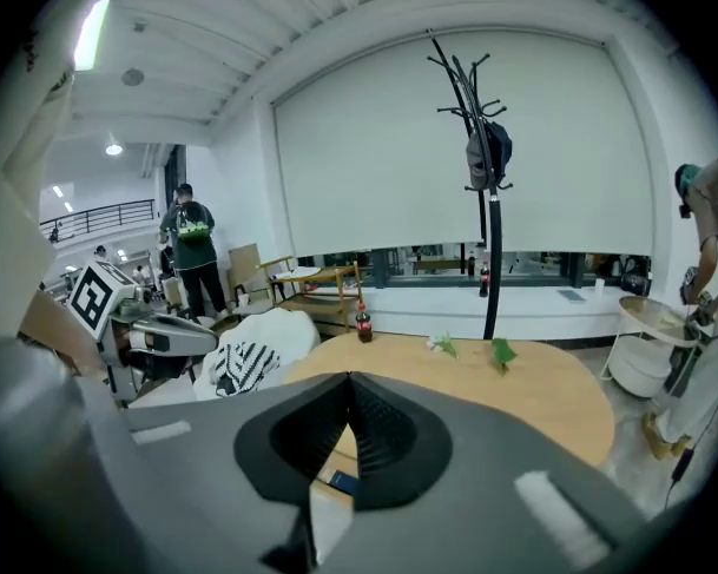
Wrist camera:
**Question:** How far do you reckon point x=403, y=245 is from point x=302, y=276, in cm? Format: JSON
**Answer:** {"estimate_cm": 80.9}

**Question:** How far do you reckon point x=440, y=276 is from point x=473, y=347, in cm? Format: JSON
**Answer:** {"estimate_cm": 109.1}

**Question:** How far do you reckon point x=434, y=383 is from point x=335, y=210, in cm? Format: JSON
**Answer:** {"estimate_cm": 149.3}

**Question:** what is distance of point x=489, y=291 to the camera
Report lengths in cm. Format: JSON
**Answer:** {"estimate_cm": 75.5}

**Question:** What depth does the camera see point x=440, y=276 at, in cm? Format: JSON
**Answer:** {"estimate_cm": 156.2}

